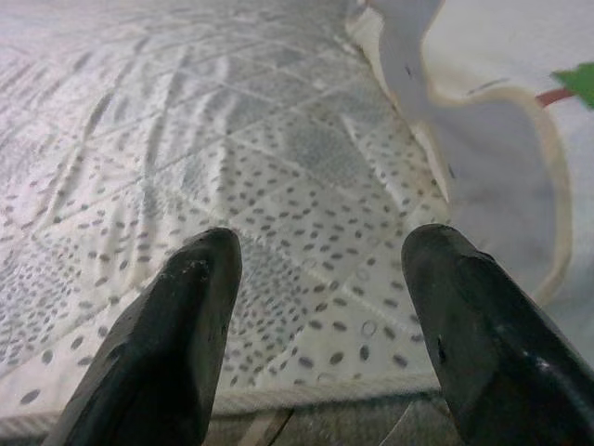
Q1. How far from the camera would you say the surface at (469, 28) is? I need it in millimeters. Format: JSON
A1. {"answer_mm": 308}

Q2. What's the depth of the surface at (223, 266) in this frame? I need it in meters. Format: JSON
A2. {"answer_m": 0.087}

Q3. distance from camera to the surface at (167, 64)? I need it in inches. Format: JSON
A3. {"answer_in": 21.7}

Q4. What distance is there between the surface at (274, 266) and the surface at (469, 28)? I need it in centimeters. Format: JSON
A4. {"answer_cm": 25.1}

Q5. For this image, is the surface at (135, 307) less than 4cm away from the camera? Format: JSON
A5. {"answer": false}

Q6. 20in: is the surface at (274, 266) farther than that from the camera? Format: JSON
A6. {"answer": false}

